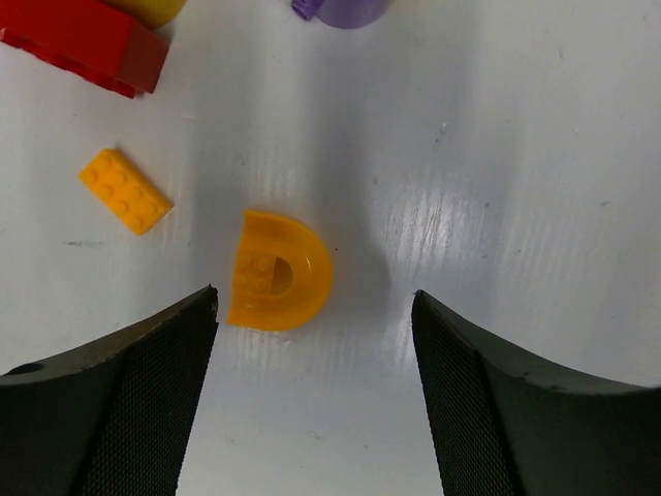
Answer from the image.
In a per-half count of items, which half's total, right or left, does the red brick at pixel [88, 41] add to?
left
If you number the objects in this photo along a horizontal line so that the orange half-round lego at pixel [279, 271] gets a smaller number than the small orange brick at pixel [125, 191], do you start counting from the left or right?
right
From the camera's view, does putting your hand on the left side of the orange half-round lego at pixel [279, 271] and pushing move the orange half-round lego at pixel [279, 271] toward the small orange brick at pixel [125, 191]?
no
